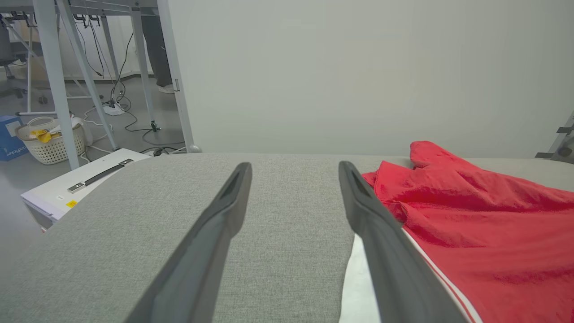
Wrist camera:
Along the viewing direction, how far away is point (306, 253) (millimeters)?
231
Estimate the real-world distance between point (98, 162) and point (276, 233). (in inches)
29.6
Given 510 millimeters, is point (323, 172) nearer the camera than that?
yes
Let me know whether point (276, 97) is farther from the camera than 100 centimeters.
no
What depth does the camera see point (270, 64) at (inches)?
21.7
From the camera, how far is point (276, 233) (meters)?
0.251
